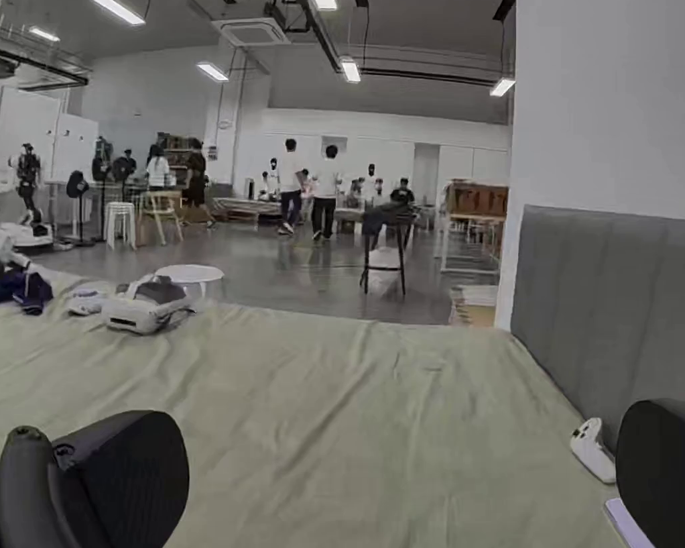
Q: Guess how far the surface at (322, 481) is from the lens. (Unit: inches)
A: Approximately 18.5 inches
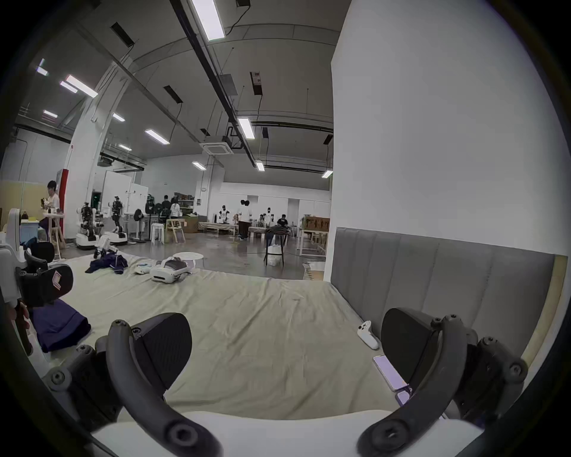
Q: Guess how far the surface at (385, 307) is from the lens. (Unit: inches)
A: Approximately 18.5 inches
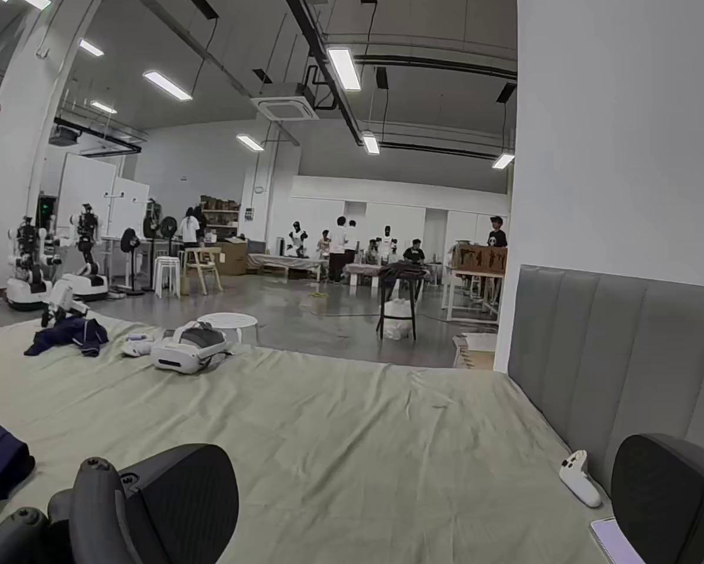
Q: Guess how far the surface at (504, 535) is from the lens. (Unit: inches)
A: Approximately 13.6 inches
